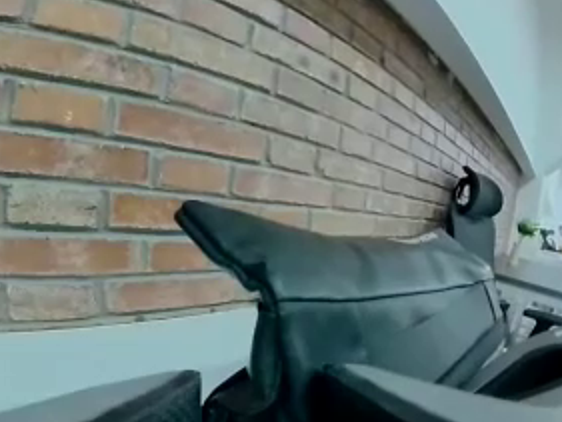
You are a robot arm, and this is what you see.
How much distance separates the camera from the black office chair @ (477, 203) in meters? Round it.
approximately 0.86 metres
